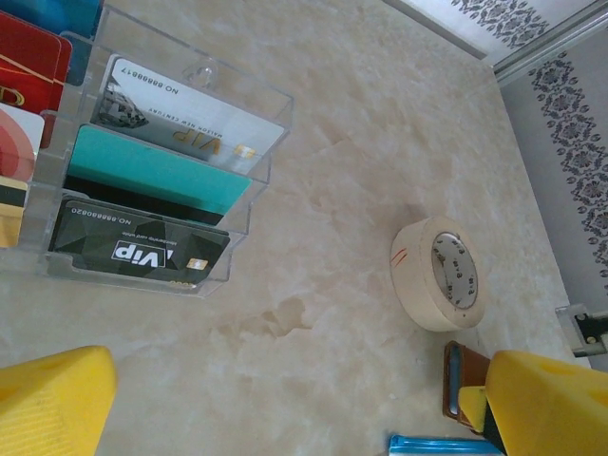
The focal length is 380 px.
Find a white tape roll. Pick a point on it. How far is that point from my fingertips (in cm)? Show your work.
Where the fingertips would meet: pixel (300, 367), depth ≈ 9.4 cm
White tape roll: pixel (431, 260), depth ≈ 35.9 cm
Forward = object depth − fingertip depth = 35.9 − 9.4 = 26.5 cm
Right of the fingertips ≈ 12.8 cm
Down from the fingertips ≈ -0.6 cm
Straight-line distance = √(forward² + right² + down²) = √(26.5² + 12.8² + (-0.6)²) = 29.4 cm
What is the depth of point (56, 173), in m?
0.181
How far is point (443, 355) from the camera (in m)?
0.386
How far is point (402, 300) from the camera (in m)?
0.368
